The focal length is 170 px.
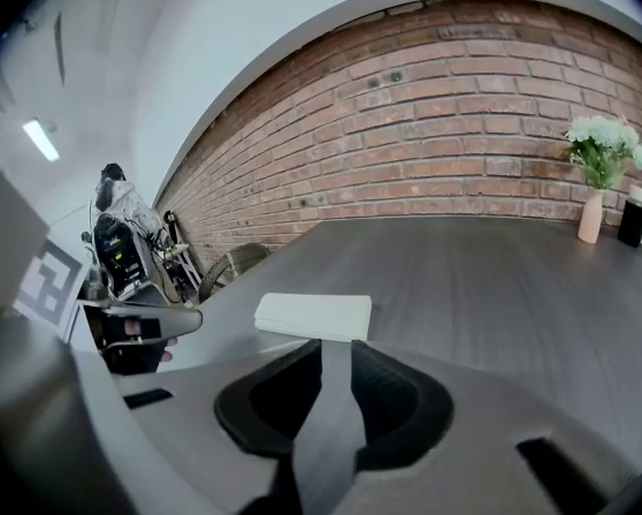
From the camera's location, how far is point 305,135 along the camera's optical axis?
0.58m

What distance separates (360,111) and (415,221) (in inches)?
15.50

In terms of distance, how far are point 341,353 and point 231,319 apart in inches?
8.26

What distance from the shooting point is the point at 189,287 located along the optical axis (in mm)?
2324

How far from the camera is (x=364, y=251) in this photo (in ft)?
1.27

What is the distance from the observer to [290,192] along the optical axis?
758 millimetres

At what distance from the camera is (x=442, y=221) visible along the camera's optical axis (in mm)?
427

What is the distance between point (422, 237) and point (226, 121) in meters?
1.10

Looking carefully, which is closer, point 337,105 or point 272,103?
point 337,105

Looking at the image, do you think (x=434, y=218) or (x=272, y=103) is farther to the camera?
(x=272, y=103)

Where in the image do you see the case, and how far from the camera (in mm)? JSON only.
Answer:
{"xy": [313, 315], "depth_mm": 216}

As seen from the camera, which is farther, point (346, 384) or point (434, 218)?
point (434, 218)

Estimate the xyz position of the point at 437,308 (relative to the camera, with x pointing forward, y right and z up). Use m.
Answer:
(0.195, 0.153, -0.068)

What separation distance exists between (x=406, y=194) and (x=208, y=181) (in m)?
1.31

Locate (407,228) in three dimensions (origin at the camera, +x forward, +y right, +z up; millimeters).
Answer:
(441, 239, 80)

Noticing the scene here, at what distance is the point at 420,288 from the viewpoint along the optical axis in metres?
0.24

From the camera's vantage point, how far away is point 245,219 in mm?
1056

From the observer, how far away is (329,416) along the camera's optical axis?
0.12 meters
